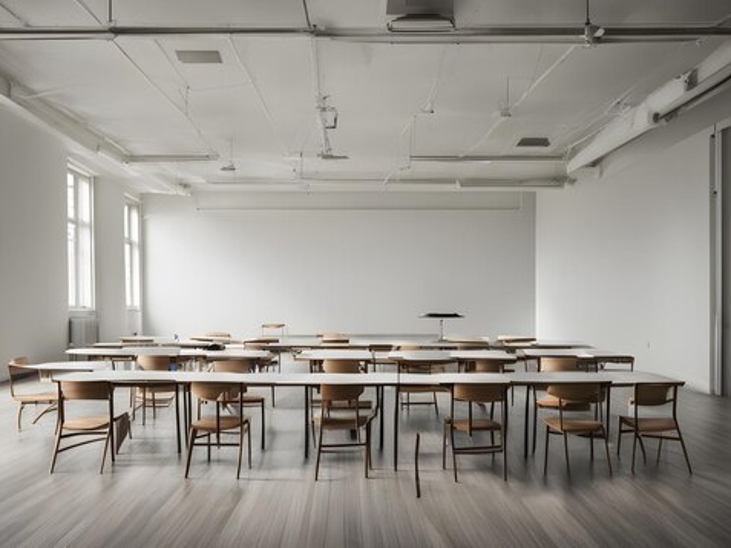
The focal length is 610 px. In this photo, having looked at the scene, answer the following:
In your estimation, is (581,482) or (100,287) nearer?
(581,482)

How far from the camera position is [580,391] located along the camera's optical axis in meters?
4.73

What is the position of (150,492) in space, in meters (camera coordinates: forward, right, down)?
(4.16, -1.48, 1.51)

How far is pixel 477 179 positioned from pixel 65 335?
9627mm

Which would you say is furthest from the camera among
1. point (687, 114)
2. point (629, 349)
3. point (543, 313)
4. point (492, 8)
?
point (543, 313)

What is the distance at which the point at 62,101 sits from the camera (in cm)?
913

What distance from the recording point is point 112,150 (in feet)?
37.2

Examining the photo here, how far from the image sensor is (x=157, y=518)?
12.0ft

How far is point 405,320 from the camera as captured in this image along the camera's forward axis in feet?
52.6

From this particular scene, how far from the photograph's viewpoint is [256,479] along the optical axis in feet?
14.6

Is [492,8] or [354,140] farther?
[354,140]

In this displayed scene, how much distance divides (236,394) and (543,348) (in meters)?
4.63

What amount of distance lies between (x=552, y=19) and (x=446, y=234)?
32.4ft

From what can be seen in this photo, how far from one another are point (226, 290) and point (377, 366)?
18.7ft

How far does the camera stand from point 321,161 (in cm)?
1345

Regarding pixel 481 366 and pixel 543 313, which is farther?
pixel 543 313

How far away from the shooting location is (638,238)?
1076 cm

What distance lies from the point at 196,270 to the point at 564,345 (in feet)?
33.7

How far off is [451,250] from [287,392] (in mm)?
8562

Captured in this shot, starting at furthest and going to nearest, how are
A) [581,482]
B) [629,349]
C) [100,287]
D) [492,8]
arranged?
[100,287], [629,349], [492,8], [581,482]

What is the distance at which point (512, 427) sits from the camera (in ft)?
20.7

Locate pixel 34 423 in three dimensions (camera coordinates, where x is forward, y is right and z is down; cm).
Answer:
(634, -350, 158)

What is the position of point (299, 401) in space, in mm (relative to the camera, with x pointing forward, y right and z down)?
(7883, -861, 1669)
